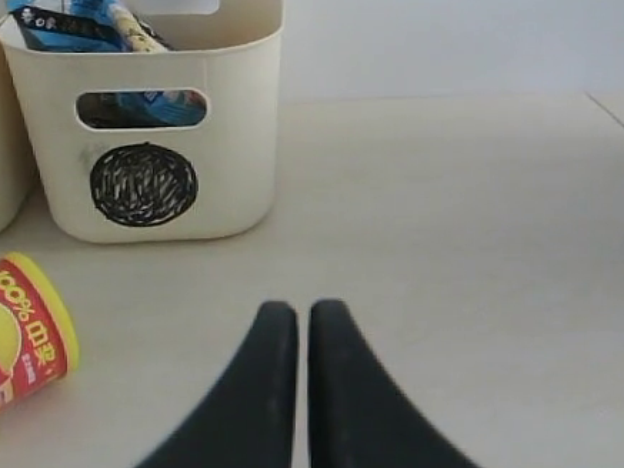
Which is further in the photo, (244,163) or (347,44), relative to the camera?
(347,44)

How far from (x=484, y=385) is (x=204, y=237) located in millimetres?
210

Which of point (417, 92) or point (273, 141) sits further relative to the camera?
point (417, 92)

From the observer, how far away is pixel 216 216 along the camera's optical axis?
476 mm

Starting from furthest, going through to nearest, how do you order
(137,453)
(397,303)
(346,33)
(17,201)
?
(346,33)
(17,201)
(397,303)
(137,453)

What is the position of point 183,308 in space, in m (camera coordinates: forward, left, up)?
(0.433, 0.078, -0.045)

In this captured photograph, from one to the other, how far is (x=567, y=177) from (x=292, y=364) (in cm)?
51.9

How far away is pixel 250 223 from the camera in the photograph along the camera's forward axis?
0.495 metres

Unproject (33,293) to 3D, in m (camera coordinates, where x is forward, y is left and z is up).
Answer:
(0.348, 0.135, -0.028)

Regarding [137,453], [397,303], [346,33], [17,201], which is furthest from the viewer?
[346,33]

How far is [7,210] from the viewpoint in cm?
49.8

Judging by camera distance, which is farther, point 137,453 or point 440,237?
point 440,237

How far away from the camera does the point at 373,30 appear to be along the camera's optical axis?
2.136 ft

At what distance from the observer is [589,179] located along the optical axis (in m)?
0.566

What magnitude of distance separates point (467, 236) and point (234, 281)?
167 mm

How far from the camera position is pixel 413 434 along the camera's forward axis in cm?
8.0

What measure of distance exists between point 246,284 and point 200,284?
0.029m

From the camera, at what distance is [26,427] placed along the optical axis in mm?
359

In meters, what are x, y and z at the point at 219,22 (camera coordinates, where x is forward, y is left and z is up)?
(0.623, 0.084, 0.192)

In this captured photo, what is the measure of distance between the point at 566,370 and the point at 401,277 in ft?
0.369

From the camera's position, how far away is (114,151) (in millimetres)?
438

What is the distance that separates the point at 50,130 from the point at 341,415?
0.395 metres

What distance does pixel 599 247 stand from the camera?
1.601 feet
